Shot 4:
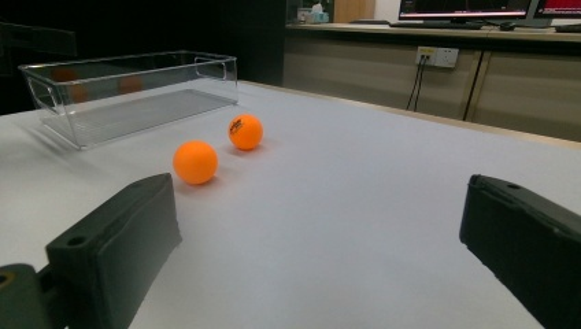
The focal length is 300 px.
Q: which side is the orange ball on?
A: Left.
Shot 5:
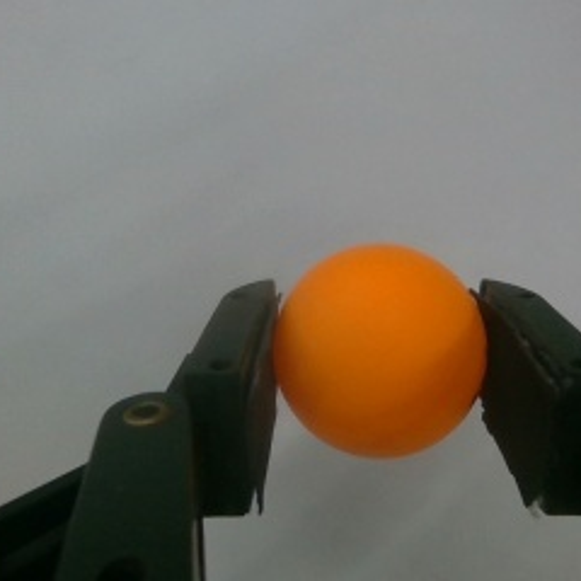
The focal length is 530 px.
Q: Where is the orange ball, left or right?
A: Right.
